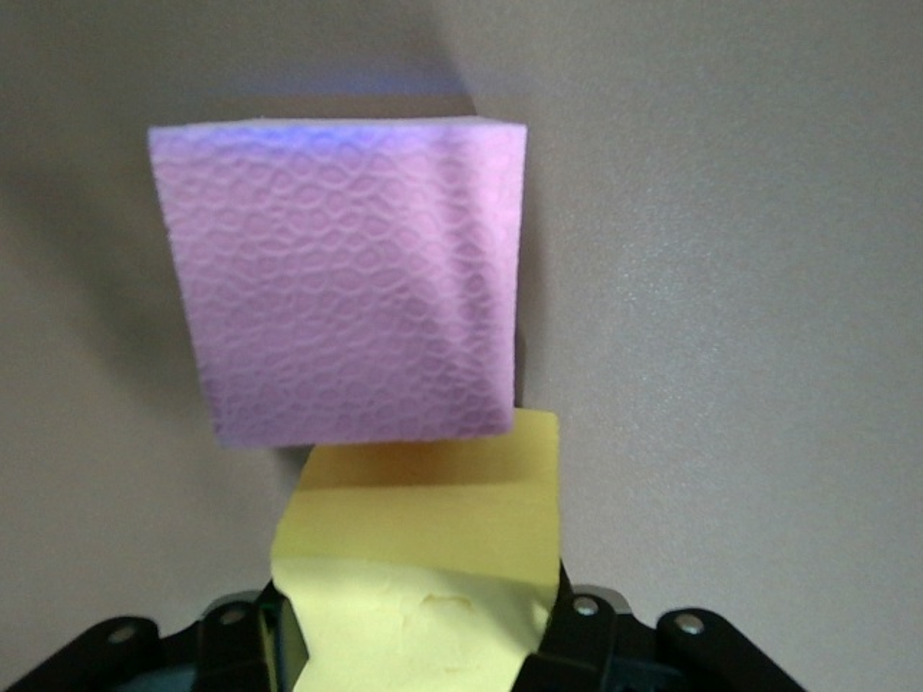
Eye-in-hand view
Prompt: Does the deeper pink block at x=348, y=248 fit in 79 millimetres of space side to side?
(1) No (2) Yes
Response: 2

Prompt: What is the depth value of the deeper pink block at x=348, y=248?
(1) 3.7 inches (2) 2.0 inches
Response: 1

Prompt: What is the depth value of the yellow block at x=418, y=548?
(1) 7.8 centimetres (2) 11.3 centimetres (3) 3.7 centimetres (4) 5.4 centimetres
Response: 2

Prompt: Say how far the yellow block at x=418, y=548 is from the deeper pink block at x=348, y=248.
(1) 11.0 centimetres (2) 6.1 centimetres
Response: 2

